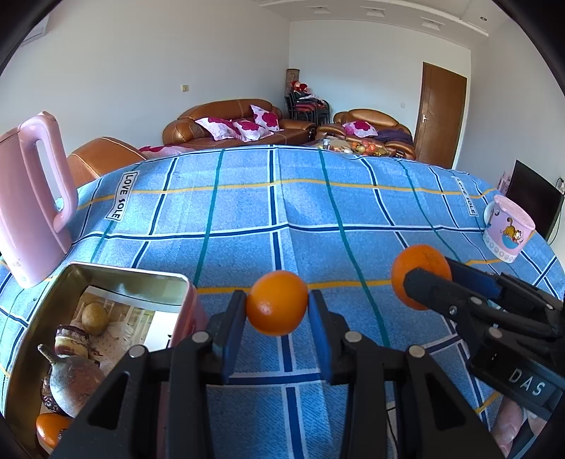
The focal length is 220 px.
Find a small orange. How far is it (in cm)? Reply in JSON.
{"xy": [277, 300], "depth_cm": 10.7}
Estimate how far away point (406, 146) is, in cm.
249.9
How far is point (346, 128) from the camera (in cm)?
284.5
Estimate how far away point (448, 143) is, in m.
2.707
